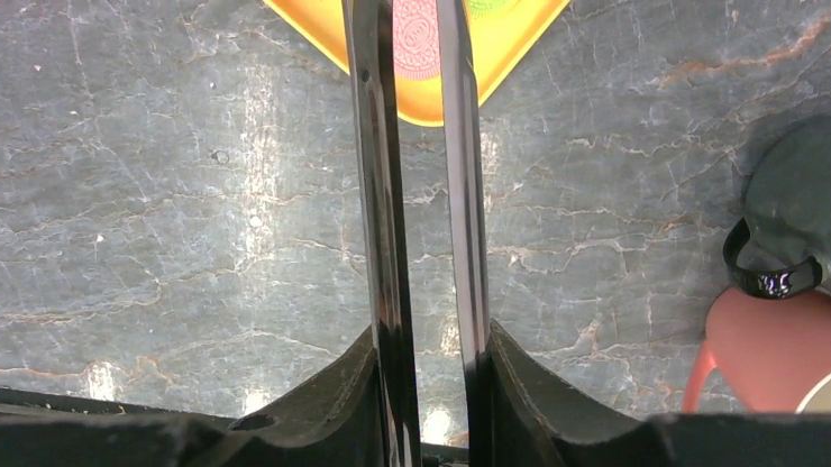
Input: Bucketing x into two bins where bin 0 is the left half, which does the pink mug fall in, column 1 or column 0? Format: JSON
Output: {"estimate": "column 1"}
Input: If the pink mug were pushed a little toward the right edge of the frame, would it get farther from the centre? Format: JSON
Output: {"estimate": "yes"}
